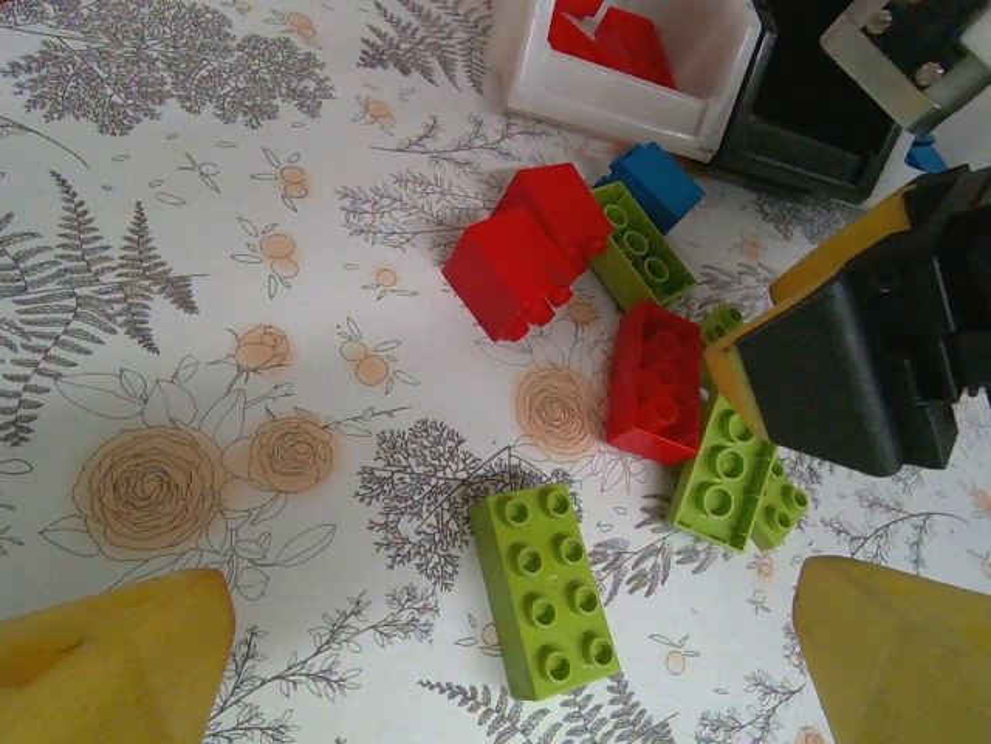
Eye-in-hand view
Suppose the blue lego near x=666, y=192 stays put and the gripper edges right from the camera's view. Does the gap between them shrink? Yes.
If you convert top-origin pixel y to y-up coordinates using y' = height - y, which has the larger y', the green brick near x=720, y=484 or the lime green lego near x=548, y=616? The green brick.
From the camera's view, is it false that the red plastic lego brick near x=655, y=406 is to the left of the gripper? Yes.
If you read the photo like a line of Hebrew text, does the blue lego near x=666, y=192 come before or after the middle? Before.
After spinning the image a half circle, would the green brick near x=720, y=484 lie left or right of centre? Left.
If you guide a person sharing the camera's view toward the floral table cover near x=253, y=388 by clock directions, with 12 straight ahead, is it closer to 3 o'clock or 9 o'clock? 9 o'clock.
